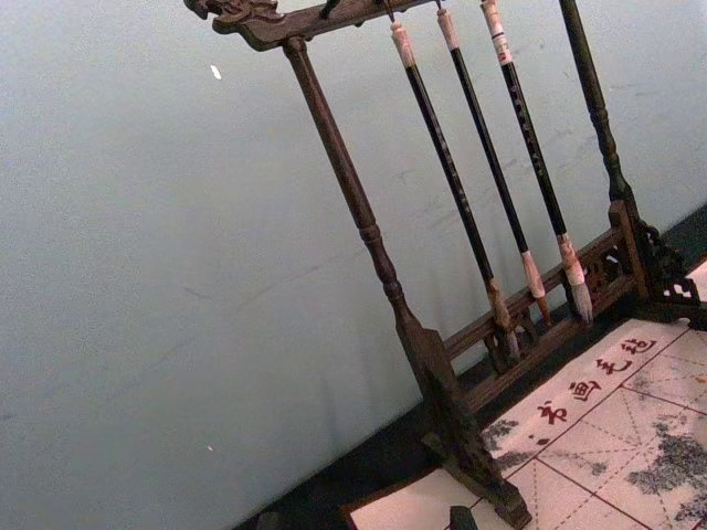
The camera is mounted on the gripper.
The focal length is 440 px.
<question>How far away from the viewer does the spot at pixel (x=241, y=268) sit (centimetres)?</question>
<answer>35.5 cm</answer>
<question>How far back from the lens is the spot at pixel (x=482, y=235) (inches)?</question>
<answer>16.7 in</answer>
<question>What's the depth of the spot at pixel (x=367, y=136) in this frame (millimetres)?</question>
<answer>371 mm</answer>
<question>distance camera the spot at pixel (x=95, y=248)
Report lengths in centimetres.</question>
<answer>32.0 cm</answer>
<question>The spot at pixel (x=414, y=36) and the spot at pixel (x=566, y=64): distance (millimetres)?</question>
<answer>166 mm</answer>
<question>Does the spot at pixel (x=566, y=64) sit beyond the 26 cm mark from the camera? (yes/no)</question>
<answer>yes</answer>
